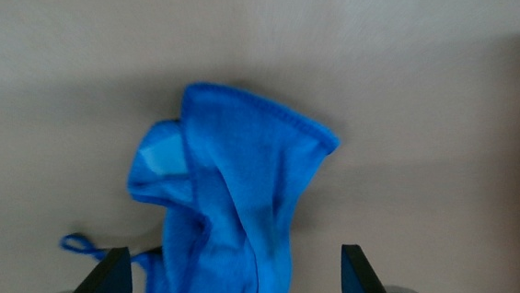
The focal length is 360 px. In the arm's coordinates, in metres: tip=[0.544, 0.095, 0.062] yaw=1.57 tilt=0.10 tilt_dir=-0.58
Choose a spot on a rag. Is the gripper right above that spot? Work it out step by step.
Rag: pixel (229, 213)
Where the gripper would land: (243, 218)
Gap right in the image ≈ -0.008 m
Gap up in the image ≈ 0.001 m
Image right, in the arm's axes = (cos(yaw), sin(yaw)) = (cos(1.57), sin(1.57)) = (0.001, 1.000)
Image up, in the arm's axes = (-sin(yaw), cos(yaw)) = (-1.000, 0.001)
Move = gap right × image right + gap up × image up = -0.008 × (0.001, 1.000) + 0.001 × (-1.000, 0.001) = (-0.001, -0.008) m
Target = tip + move = (0.544, 0.095) + (-0.001, -0.008) = (0.543, 0.087) m
Length of the move = √((-0.001)² + (-0.008)²) = 0.008 m
Lined up (within 0.02 m)? 0.008 < 0.02, so yes
